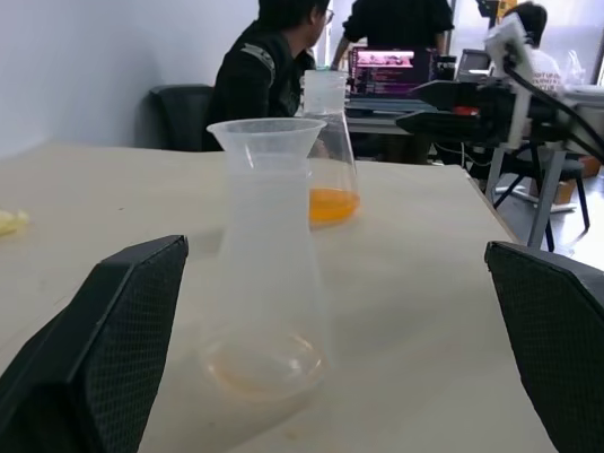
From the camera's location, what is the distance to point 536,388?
0.260ft

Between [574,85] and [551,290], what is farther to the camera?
[574,85]

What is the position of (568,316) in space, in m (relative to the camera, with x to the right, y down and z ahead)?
(0.043, 0.015, 0.071)

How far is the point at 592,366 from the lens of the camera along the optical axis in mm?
66

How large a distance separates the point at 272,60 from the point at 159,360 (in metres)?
0.997

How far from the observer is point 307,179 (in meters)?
0.206

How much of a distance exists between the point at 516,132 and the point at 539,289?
32.7 centimetres

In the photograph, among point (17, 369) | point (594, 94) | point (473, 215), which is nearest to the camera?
point (17, 369)

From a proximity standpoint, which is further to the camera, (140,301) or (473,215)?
(473,215)

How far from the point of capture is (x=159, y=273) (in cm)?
8.4

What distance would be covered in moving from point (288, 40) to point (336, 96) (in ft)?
2.451

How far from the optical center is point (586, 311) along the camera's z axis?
0.067 meters

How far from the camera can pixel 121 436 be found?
6.7 cm

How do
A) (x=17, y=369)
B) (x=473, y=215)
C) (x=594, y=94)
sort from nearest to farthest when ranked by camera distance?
(x=17, y=369) → (x=594, y=94) → (x=473, y=215)

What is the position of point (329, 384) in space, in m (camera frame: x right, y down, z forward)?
(0.016, 0.095, 0.268)

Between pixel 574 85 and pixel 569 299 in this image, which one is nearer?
pixel 569 299

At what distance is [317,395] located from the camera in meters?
0.259

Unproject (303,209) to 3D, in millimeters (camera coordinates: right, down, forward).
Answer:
(1, -8, 208)

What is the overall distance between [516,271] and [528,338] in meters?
0.014

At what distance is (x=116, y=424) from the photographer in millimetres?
66

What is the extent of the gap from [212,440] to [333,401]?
0.070 m

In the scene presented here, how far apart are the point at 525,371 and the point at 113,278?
0.076m

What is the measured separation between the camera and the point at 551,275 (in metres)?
0.077
